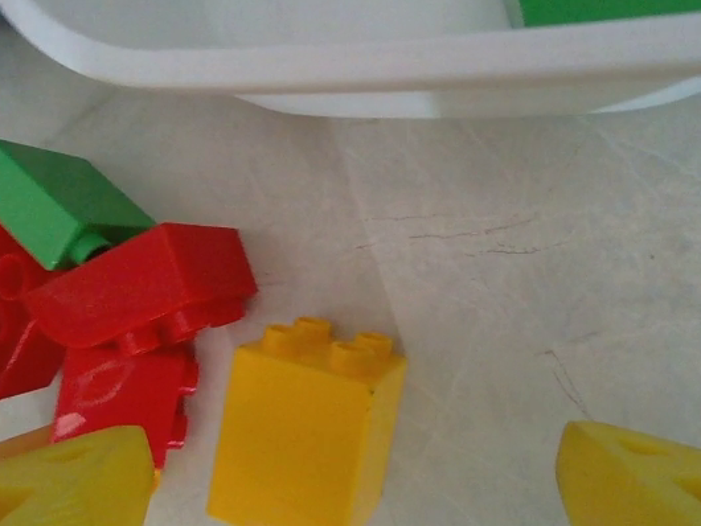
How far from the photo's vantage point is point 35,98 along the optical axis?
168mm

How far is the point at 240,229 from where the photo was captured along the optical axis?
14.5cm

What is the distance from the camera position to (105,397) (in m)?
0.130

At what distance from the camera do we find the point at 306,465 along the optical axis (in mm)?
105

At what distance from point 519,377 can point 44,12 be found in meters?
0.119

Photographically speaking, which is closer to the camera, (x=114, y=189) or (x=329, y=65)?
(x=329, y=65)

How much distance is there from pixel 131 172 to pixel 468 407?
0.117 metres

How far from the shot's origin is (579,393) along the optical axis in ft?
0.387

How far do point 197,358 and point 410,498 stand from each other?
0.069m

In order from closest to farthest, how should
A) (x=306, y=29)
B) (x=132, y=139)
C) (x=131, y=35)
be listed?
(x=131, y=35), (x=306, y=29), (x=132, y=139)

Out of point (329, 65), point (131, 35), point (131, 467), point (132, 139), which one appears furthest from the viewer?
point (132, 139)

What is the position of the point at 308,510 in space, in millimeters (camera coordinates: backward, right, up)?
(-105, -8, -50)

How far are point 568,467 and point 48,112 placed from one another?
17.7 cm

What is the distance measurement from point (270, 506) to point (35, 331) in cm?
8.5

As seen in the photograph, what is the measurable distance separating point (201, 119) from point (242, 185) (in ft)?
0.078

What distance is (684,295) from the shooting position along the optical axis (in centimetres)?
11.1

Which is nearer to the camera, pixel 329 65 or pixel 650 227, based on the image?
pixel 329 65

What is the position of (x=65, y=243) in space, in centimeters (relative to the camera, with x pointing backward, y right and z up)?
(-12.4, -6.9, 0.5)

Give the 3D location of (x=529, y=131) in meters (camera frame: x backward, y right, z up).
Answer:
(-0.121, 0.042, 0.031)

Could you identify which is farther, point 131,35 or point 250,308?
point 250,308

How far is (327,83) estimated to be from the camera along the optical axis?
0.216 ft

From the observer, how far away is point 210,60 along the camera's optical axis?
7.1cm

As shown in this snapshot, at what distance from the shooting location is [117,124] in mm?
158
